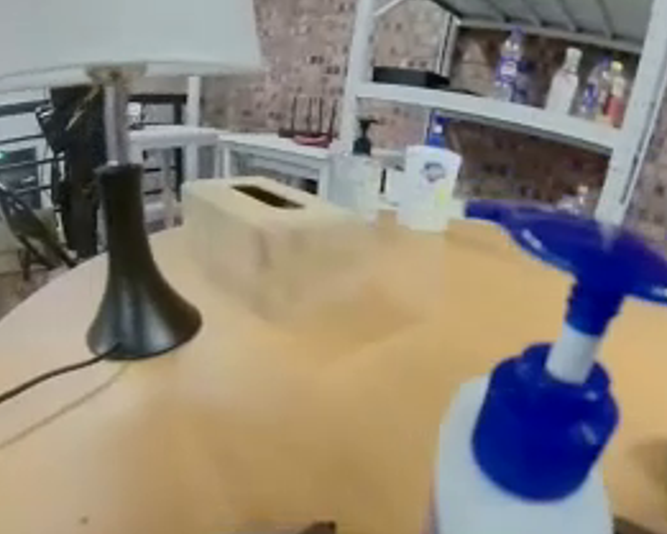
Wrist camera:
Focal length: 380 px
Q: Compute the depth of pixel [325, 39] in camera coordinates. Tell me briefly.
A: Roughly 216.9 centimeters.
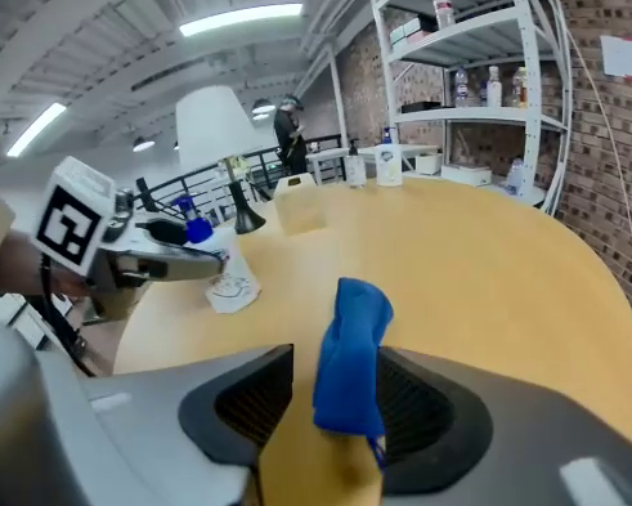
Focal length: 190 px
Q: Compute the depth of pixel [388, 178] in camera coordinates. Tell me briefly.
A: Roughly 59.4 centimeters.
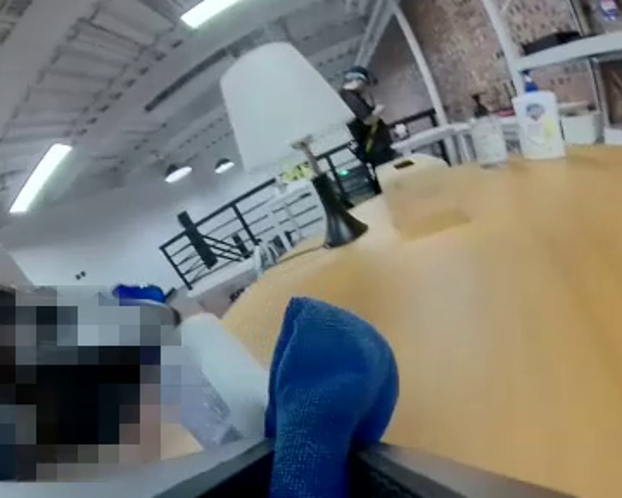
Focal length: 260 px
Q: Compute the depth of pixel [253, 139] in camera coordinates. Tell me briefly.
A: Roughly 40.9 centimeters.
